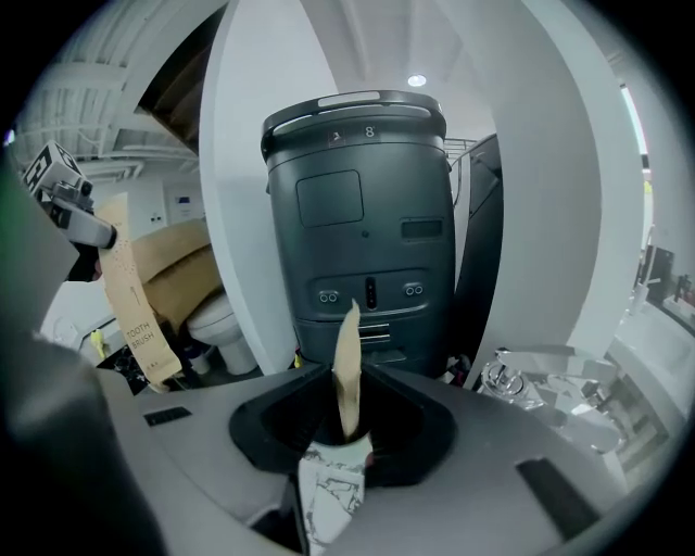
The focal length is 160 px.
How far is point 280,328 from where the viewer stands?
720 millimetres

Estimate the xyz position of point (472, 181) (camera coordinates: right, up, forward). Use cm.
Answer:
(52.1, 41.2, 52.4)

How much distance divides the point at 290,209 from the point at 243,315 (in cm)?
44.2

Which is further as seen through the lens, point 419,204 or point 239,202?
point 239,202

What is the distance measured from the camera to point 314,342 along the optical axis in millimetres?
529

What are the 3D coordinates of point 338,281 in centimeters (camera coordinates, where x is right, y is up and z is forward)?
(-2.7, -0.4, 44.3)

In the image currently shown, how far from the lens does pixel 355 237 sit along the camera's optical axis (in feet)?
1.307

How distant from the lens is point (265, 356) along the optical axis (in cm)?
62.6

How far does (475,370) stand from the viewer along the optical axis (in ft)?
1.370

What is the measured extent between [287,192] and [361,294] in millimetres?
338

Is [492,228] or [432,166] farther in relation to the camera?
[492,228]

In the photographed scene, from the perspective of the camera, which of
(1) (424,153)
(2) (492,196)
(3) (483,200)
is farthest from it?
(3) (483,200)

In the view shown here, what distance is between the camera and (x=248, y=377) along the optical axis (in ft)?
2.726

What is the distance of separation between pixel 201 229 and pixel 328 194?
0.884 metres

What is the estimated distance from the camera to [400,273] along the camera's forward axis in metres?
0.425

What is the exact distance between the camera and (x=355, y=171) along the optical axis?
347mm

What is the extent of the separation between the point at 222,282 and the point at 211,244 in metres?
0.226

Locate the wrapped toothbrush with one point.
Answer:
(344,365)
